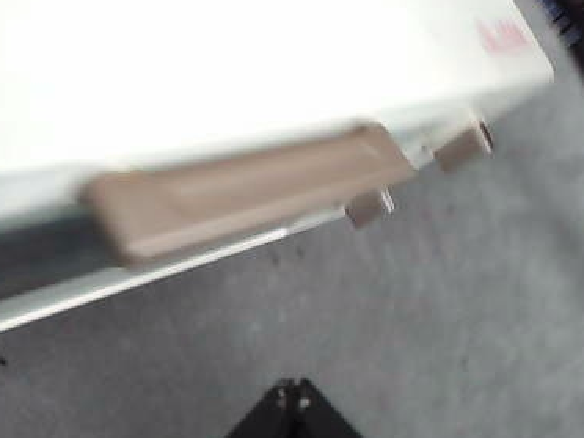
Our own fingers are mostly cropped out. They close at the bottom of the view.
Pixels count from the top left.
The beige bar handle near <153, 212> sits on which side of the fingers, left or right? left
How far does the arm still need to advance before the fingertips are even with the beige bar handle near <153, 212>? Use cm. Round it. 8
